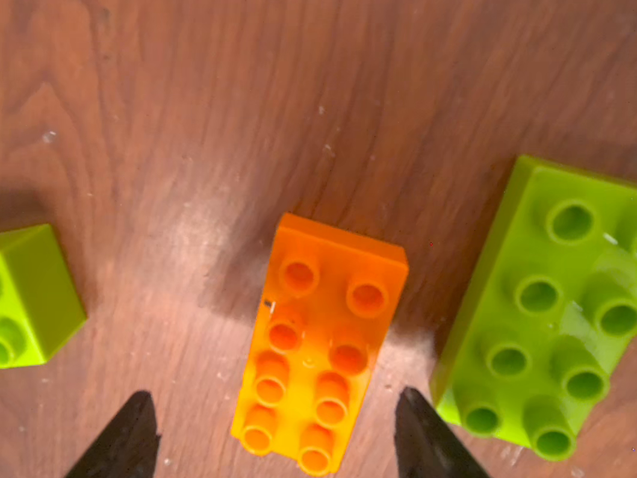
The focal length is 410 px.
In real life, the long lime green brick located at [589, 240] is about 2.4 inches long.
